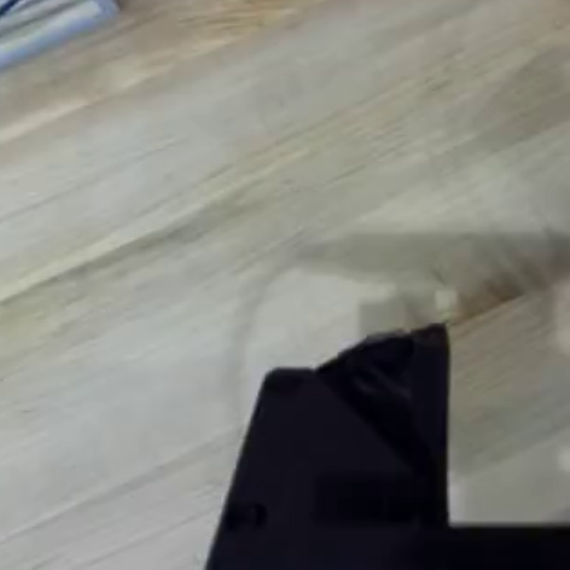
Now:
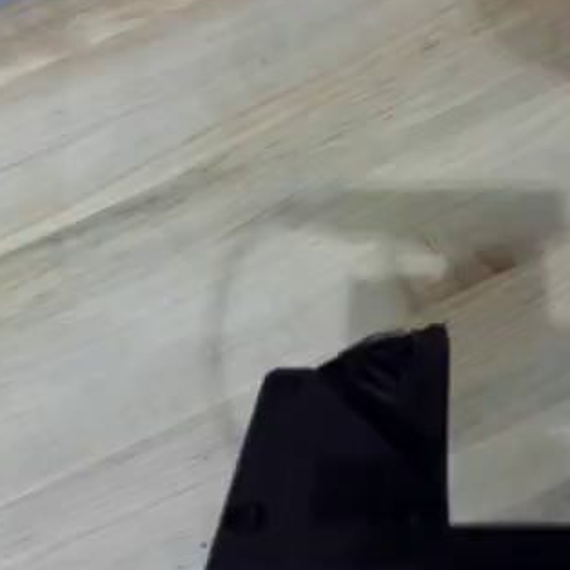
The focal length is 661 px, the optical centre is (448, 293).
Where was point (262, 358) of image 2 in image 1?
hidden
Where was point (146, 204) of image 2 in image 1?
[168, 237]
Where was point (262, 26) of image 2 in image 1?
[280, 70]
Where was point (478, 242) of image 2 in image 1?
[485, 272]
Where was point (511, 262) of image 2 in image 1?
[516, 291]
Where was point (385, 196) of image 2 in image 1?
[396, 229]
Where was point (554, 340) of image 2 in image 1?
[560, 367]
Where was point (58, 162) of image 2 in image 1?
[87, 199]
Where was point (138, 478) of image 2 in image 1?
[156, 503]
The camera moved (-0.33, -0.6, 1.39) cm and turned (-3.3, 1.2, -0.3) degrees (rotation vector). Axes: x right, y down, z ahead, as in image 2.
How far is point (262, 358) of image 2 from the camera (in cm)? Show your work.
Match in image 1: hidden, so can't triangulate
Depth by eye ≈ 41.1 cm
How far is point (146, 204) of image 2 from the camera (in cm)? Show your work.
Match in image 1: (168, 237)
Lens distortion: small
Corrected for the turn = (168, 237) rotated by (3.3, -1.2, 0.3) degrees = (150, 196)
Parallax in y = 196 - 204 = -8 px, too small to triangulate
Depth by eye ≈ 40.5 cm
